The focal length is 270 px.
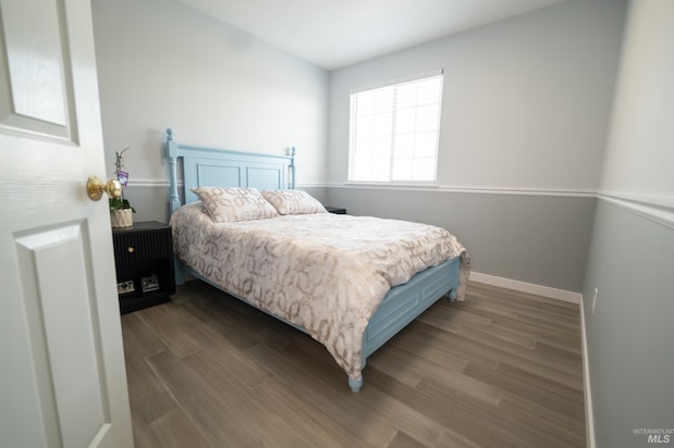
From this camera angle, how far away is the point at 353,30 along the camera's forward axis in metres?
2.92

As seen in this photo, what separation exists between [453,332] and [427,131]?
2.29 metres

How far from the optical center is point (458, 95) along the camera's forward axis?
294 centimetres

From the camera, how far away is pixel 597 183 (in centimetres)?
230

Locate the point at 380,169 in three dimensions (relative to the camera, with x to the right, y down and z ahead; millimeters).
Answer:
(588, -742, 3710)

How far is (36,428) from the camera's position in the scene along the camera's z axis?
554mm

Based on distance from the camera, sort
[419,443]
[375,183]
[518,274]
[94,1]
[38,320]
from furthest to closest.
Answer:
[375,183] → [518,274] → [94,1] → [419,443] → [38,320]

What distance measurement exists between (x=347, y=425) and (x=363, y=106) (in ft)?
11.9

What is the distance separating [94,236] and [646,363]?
1.40 m

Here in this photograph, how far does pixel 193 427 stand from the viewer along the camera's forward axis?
3.75 ft

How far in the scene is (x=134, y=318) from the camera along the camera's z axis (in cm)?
203

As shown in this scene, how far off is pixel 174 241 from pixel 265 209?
866 millimetres

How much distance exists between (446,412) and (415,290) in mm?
688

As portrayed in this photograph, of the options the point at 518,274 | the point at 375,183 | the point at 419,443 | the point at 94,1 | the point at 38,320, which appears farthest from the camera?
the point at 375,183

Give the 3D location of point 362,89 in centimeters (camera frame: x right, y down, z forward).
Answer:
(34, -182, 373)

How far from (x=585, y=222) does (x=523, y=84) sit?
1379 millimetres

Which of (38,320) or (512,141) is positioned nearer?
(38,320)

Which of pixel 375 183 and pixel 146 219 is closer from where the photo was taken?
pixel 146 219

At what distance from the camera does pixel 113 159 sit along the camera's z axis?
231 centimetres

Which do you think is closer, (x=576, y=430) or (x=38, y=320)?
(x=38, y=320)

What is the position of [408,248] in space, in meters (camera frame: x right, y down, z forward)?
(0.46, 0.16, 1.77)

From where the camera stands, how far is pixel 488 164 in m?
2.82

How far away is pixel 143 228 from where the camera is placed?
7.00 ft
